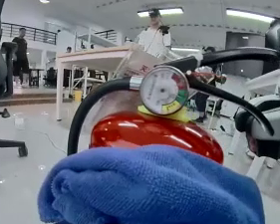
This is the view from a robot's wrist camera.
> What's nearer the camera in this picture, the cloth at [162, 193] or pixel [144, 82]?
The cloth at [162, 193].
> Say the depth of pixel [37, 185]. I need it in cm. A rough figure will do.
48 cm.
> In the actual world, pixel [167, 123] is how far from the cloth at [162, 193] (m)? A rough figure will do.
0.06 m.
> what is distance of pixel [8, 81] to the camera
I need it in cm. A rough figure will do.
58 cm.
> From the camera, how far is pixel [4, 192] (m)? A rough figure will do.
0.37 m.
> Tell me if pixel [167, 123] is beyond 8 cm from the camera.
Yes.
